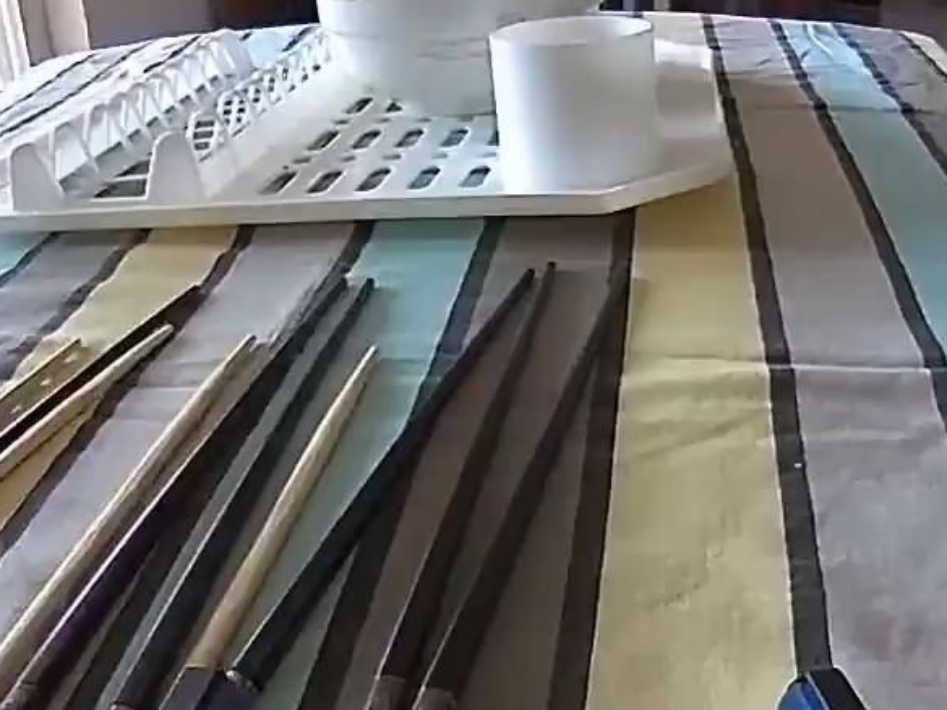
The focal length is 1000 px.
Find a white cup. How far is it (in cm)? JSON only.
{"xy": [568, 83], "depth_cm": 36.9}
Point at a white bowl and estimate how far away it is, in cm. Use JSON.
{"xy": [414, 25], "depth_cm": 44.6}
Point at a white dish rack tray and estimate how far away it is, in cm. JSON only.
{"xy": [64, 179], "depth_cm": 44.0}
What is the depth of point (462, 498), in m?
0.252
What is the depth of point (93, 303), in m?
0.362
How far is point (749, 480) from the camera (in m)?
0.255
